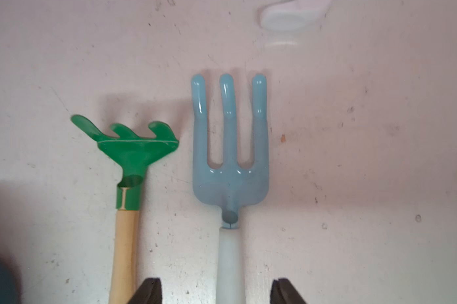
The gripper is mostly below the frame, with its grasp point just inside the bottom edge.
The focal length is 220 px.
How much farther forward along the gripper's axis is the pale blue hand fork than the fingertips? Give it in mm. Digits only. Answer: 92
how far to the pale wooden handle at [126, 223] from the fingertips
Give it in mm. Digits only. Answer: 106
How far do I shift left or right to line up with the pale blue hand fork? Give it in mm. Digits only. Use signs: + is left. Answer: -5
